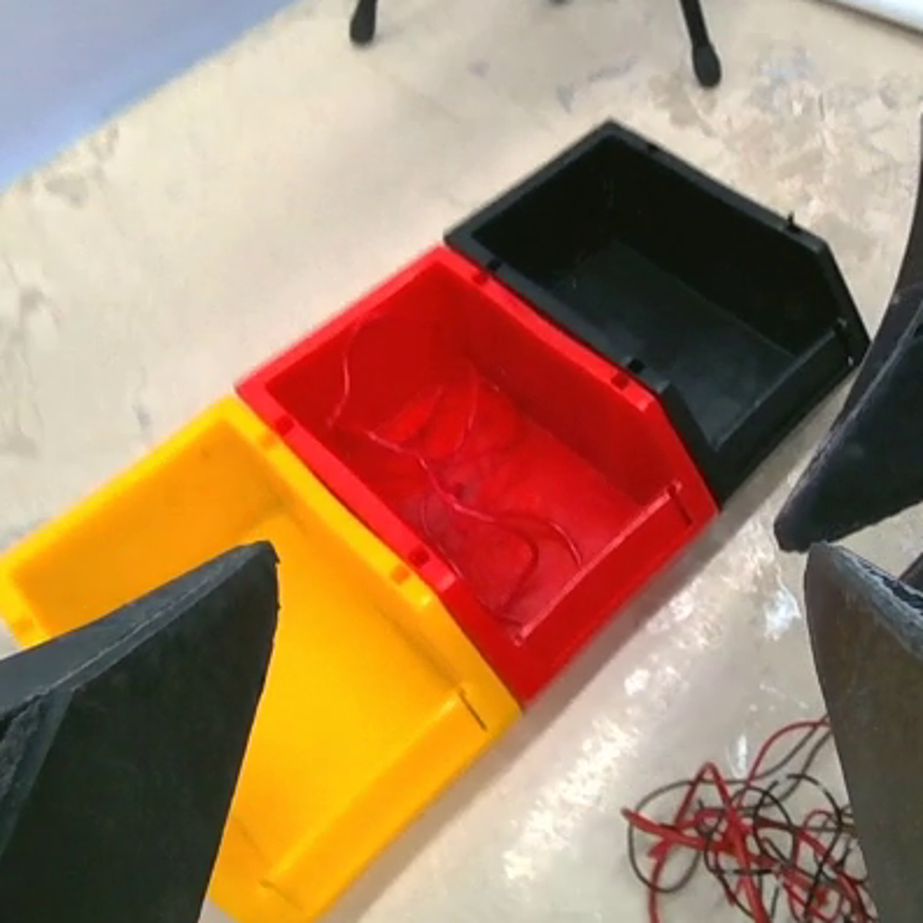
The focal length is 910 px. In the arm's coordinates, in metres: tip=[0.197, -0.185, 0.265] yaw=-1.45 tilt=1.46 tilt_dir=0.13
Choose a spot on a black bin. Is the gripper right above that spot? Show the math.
Black bin: pixel (695, 287)
Where the gripper would land: (607, 849)
Gap right in the image: about 0.056 m
Gap up in the image: about 0.285 m
Image right, in the arm's axes = (cos(yaw), sin(yaw)) = (cos(-1.45), sin(-1.45)) = (0.121, -0.993)
Image up, in the arm's axes = (-sin(yaw), cos(yaw)) = (0.993, 0.121)
Move = gap right * image right + gap up * image up = 0.056 * (0.121, -0.993) + 0.285 * (0.993, 0.121) = (0.290, -0.021) m
Target = tip + move = (0.197, -0.185) + (0.290, -0.021) = (0.487, -0.206) m
Length of the move = sqrt(0.290^2 + (-0.021)^2) = 0.291 m
Lined up (within 0.02 m)? 0.291 >= 0.02, so no
